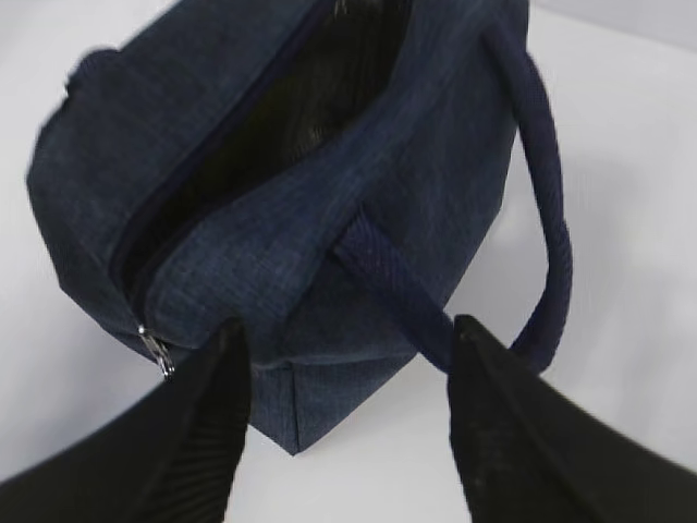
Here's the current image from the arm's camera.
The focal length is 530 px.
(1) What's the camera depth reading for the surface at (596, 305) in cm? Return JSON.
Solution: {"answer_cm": 33.3}
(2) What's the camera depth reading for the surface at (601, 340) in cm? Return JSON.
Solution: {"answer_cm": 32.1}
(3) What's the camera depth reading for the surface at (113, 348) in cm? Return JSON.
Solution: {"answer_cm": 34.3}
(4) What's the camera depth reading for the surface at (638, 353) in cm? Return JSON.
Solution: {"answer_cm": 31.5}
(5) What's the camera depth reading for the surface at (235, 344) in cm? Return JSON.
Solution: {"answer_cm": 10.7}
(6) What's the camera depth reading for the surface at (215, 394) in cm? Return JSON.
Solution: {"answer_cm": 9.4}
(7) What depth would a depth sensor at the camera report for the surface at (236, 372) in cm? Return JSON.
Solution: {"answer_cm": 10.7}
